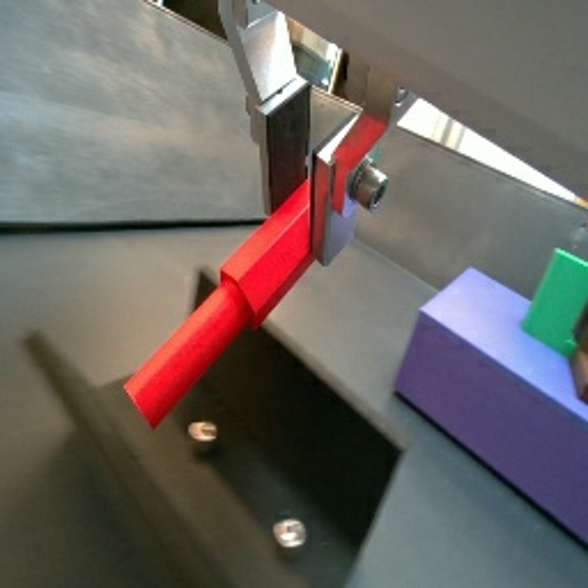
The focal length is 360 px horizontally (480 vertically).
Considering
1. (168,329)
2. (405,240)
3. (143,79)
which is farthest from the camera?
(405,240)

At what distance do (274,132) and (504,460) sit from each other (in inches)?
8.44

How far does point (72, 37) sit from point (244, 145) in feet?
0.69

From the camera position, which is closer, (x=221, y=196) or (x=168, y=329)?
(x=168, y=329)

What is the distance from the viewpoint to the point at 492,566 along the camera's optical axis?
176 millimetres

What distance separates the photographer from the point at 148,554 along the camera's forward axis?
0.13 meters

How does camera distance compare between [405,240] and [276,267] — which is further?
[405,240]

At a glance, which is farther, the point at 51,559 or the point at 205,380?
the point at 205,380

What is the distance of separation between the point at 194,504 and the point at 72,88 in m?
0.29

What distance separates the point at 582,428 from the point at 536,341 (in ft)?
0.31

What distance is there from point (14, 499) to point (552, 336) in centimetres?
35.0

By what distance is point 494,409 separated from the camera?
226 mm

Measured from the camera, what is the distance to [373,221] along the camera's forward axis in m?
0.57

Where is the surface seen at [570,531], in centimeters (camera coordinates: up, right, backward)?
(-10.6, 16.8, -21.1)

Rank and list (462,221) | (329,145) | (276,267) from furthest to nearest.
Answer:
(462,221) → (276,267) → (329,145)

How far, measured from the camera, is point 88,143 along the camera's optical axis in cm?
30.2

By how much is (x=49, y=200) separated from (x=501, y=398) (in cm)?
33.2

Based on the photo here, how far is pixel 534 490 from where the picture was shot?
0.717 feet

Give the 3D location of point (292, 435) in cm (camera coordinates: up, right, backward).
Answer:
(-4.8, 0.2, -16.1)

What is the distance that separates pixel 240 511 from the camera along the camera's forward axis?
143 millimetres

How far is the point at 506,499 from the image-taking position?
0.716 ft

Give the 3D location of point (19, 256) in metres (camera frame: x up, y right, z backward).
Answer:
(0.018, -0.176, -0.233)

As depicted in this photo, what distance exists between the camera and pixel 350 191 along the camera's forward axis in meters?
0.11
